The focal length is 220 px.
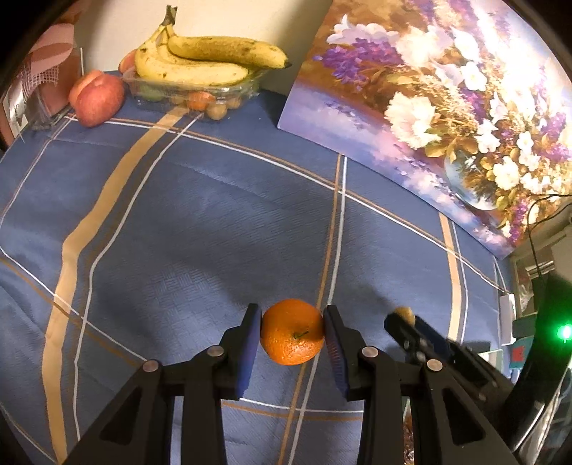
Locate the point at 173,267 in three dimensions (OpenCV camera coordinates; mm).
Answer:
(-91, 12, 156)

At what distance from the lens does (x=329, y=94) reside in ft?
0.67

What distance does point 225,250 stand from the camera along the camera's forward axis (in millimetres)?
174

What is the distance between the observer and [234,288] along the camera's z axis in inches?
6.56

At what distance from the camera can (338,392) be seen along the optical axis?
6.36 inches

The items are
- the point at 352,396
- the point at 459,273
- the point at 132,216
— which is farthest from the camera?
the point at 459,273

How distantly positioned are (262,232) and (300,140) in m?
0.14

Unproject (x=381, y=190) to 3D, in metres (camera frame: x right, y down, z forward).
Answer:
(0.123, -0.081, 0.265)

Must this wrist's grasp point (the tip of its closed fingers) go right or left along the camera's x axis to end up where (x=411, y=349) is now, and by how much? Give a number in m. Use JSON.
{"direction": "right", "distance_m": 0.073}

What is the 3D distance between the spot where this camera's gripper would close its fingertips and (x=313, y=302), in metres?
0.06

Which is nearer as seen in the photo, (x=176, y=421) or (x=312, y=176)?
(x=176, y=421)

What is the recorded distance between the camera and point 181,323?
14.5 cm

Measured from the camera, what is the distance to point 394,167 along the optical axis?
263mm

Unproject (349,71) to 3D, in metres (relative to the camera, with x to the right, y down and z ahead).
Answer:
(0.067, -0.199, 0.175)

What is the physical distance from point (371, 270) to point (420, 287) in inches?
3.08

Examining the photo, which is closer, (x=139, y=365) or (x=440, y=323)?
(x=139, y=365)

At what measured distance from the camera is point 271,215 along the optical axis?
0.20 metres

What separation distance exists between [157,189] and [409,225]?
294mm

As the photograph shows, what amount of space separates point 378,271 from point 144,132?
310mm

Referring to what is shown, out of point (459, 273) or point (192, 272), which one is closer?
point (192, 272)

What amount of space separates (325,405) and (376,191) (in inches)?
9.81

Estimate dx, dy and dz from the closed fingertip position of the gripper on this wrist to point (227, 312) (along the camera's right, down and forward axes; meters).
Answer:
(-0.047, 0.012, 0.029)

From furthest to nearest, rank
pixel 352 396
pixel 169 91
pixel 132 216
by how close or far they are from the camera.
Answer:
pixel 169 91 > pixel 132 216 > pixel 352 396

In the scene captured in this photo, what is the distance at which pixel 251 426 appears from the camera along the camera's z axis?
0.13 m

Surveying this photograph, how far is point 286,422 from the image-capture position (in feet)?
0.46

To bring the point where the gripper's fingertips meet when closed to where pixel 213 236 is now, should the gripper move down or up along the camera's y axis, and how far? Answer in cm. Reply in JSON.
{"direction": "up", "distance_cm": 4.7}

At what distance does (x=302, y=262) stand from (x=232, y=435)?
162mm
